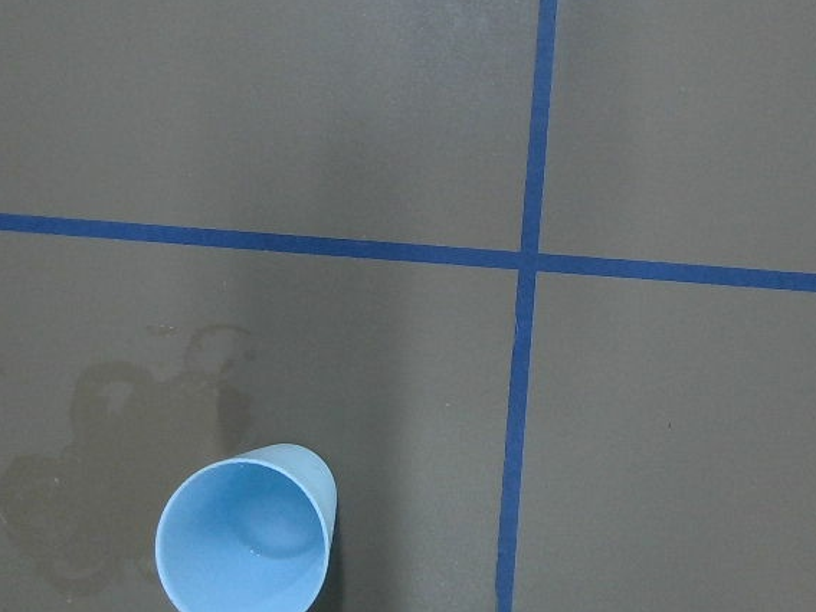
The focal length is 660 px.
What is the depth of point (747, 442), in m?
0.362
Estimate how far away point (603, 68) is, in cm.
37.4
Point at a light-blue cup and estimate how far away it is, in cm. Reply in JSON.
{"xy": [246, 537], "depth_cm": 35.8}
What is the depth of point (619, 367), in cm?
36.7
